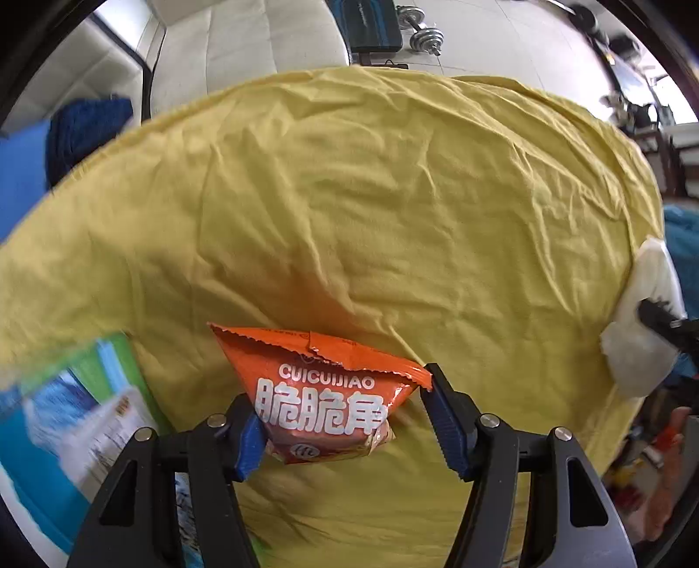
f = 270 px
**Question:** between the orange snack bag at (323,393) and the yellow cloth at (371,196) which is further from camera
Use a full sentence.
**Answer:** From the camera's viewpoint, the farther of the orange snack bag at (323,393) and the yellow cloth at (371,196) is the yellow cloth.

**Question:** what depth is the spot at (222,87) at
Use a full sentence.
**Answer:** The spot at (222,87) has a depth from the camera of 13.6 inches.

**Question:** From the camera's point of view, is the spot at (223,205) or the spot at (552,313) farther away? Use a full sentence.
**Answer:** Of the spot at (552,313) and the spot at (223,205), the camera is farther from the spot at (552,313).

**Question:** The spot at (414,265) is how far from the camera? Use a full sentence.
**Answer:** Relative to the camera, the spot at (414,265) sits at a depth of 4.7 inches.

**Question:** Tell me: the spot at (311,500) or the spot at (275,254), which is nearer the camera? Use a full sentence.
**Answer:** Depth-wise, of the spot at (311,500) and the spot at (275,254), the nearer is the spot at (275,254).

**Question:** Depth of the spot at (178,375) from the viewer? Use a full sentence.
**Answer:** The depth of the spot at (178,375) is 4.7 inches.

